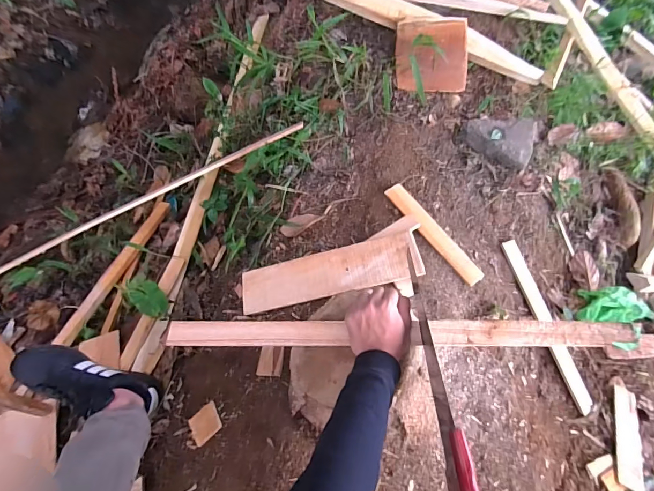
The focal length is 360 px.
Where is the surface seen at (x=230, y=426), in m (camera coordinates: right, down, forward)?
(-0.181, 0.338, 0.674)

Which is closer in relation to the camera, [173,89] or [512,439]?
[512,439]

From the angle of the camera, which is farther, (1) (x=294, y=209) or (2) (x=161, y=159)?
(2) (x=161, y=159)

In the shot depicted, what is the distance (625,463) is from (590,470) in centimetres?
9.0

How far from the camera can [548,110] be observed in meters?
0.976

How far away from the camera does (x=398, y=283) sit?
0.756 meters

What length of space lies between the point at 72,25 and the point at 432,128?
237.7cm

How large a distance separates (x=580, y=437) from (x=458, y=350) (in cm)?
32.4

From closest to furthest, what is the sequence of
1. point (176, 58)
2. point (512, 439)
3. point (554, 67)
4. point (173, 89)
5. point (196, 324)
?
1. point (196, 324)
2. point (512, 439)
3. point (554, 67)
4. point (173, 89)
5. point (176, 58)

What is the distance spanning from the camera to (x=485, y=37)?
97.3cm

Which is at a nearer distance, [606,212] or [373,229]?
[373,229]

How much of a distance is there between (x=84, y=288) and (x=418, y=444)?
1.004m

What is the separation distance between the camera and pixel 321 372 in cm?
54.2

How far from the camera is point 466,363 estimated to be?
695mm

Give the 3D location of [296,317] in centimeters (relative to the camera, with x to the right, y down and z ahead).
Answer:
(-6.6, 15.2, 76.7)

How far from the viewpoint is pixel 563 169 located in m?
0.958

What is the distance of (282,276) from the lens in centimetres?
81.1

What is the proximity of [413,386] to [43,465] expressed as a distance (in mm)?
785

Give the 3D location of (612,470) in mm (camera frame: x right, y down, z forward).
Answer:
(560, 441, 705)

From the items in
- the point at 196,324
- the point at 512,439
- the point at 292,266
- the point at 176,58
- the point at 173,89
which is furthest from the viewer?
the point at 176,58

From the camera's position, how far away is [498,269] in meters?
0.812

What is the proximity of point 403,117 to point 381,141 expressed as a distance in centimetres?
9.2

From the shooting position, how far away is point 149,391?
29.38 inches
